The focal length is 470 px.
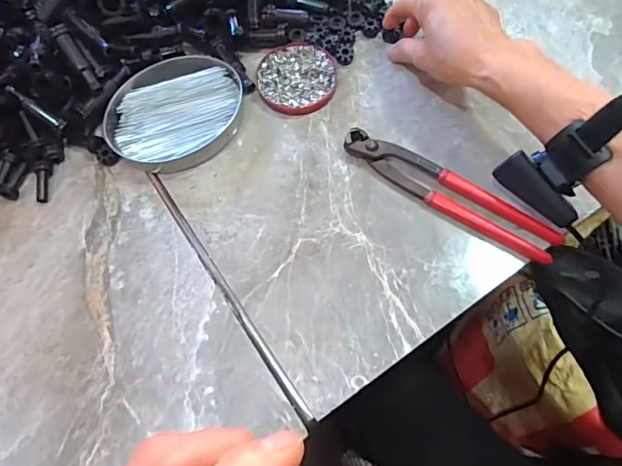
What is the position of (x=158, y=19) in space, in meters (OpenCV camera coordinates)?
(-0.155, -0.218, 0.462)

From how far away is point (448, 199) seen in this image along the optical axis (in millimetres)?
411

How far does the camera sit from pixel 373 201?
16.72 inches

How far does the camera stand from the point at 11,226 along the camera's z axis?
42.6 centimetres

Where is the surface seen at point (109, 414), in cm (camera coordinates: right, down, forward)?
(-15.8, 14.2, 36.3)

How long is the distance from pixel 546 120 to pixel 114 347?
38.4cm

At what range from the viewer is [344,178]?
0.434 metres

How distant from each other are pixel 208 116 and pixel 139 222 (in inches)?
4.85

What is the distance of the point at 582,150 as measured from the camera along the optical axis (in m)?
0.337

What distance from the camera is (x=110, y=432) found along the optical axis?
0.358 m

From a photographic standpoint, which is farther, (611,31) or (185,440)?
(611,31)

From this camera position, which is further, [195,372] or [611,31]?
[611,31]

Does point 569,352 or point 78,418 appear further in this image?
point 569,352

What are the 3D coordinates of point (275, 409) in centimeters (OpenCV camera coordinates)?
(-2.8, 13.5, 36.3)

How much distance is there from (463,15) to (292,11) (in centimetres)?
18.5

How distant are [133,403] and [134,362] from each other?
0.103 ft

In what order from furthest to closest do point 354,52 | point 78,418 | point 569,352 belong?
1. point 569,352
2. point 354,52
3. point 78,418

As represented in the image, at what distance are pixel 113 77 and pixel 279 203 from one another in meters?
0.206

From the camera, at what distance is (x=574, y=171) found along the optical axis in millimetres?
348

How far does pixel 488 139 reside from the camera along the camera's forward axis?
445 millimetres

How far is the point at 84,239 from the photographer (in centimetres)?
41.6

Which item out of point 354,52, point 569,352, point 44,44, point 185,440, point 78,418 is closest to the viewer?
point 185,440

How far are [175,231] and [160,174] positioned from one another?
0.207 feet
